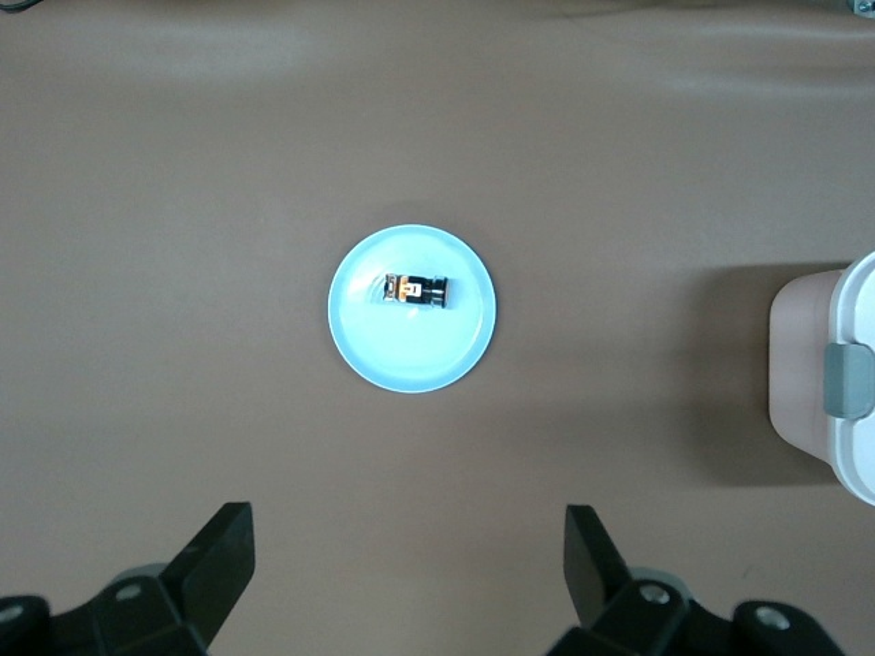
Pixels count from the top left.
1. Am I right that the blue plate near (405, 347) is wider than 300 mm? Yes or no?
no
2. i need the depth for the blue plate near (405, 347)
Somewhere near 60.4 cm.
